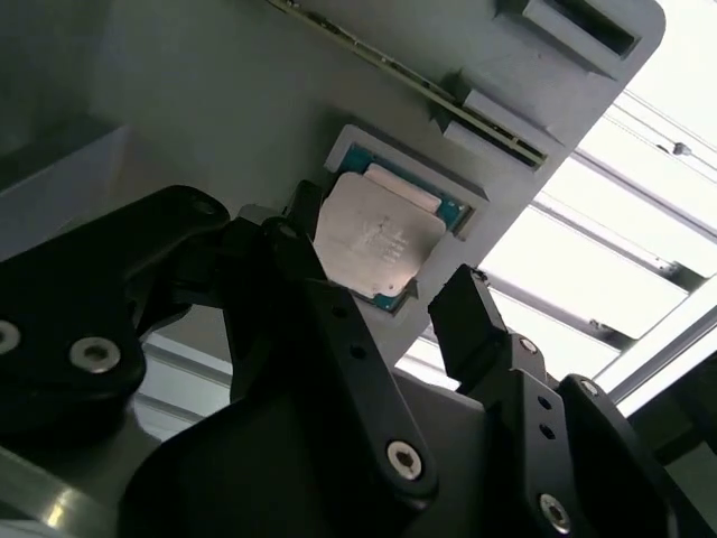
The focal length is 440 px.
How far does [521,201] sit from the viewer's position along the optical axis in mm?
166

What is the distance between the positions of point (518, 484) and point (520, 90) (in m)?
0.123

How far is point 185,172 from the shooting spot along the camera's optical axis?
0.544 feet

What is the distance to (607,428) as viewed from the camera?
96mm

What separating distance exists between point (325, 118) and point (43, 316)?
0.374 ft

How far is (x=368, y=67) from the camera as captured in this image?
5.69 inches

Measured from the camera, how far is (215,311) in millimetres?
201

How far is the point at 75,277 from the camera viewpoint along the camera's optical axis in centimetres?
7.0

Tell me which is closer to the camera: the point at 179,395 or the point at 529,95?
the point at 529,95

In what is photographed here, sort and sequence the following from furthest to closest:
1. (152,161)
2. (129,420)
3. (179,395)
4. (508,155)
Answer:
(179,395) → (152,161) → (508,155) → (129,420)

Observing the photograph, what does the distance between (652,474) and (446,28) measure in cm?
12.9

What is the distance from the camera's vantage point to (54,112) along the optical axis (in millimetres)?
156

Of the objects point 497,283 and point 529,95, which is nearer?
point 529,95

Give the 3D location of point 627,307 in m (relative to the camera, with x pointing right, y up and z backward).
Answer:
(0.123, -0.018, -0.199)

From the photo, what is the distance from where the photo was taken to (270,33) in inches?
5.51

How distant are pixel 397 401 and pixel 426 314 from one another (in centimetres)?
12.7

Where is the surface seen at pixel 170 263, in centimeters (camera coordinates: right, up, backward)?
(-3.9, 0.1, -9.2)

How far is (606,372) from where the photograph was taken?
0.220 meters

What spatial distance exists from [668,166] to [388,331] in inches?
5.06

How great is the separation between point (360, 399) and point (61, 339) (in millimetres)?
43

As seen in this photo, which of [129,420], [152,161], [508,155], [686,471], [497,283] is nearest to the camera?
[129,420]

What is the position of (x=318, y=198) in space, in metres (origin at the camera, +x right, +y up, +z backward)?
(-0.012, 0.021, -0.136)

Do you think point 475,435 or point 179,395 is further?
point 179,395
